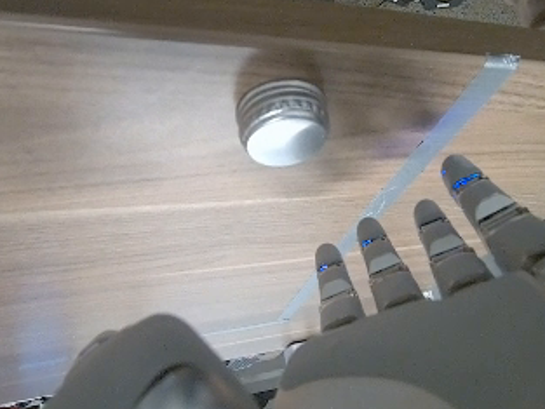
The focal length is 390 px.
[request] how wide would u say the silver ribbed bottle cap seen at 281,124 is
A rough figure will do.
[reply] Probably around 36 mm.
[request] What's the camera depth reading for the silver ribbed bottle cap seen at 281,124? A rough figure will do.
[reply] Looks like 152 mm.
